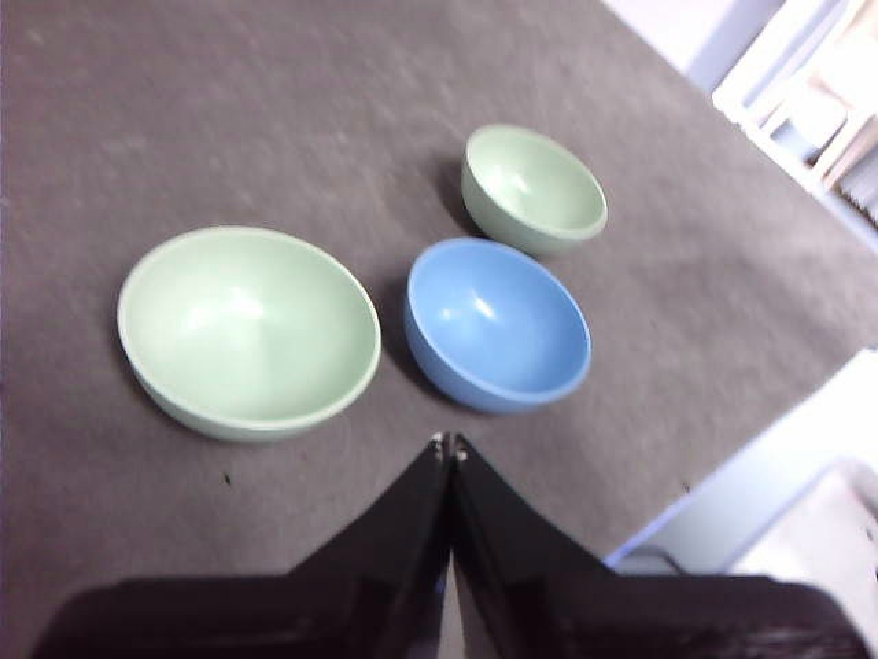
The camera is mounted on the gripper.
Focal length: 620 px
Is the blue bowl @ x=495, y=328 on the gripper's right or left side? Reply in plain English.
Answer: Right.
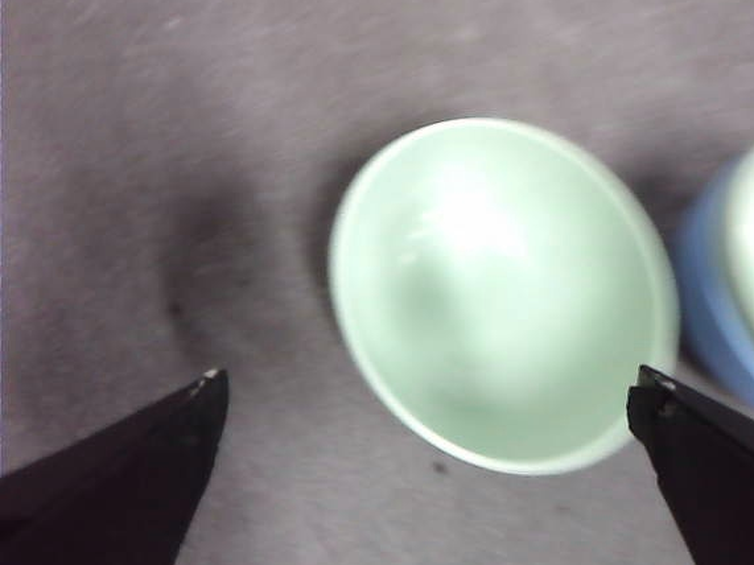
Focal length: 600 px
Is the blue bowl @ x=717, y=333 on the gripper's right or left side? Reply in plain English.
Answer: Right.
